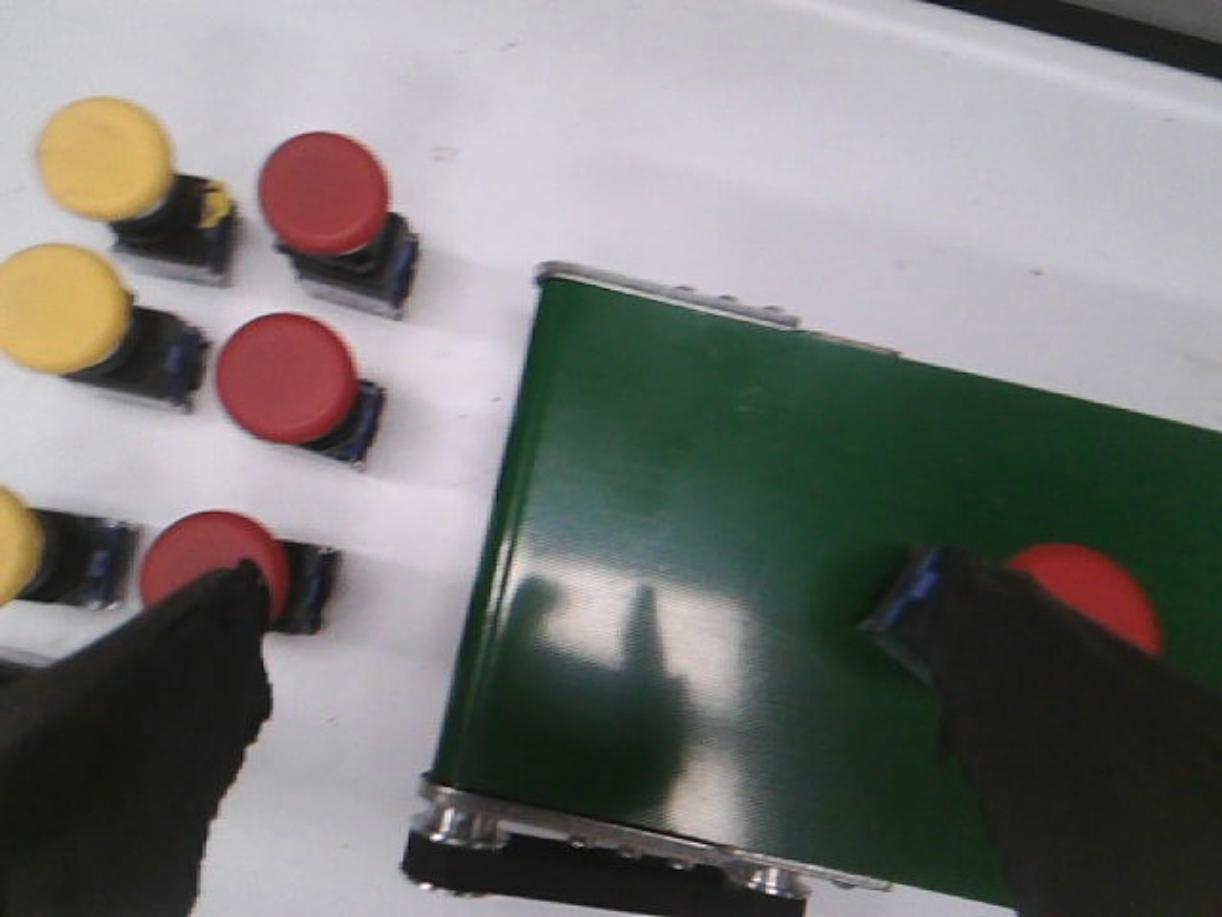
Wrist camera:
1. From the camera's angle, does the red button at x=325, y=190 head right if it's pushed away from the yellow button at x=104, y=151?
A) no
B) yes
B) yes
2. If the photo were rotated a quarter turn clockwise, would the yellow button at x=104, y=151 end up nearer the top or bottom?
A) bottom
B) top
B) top
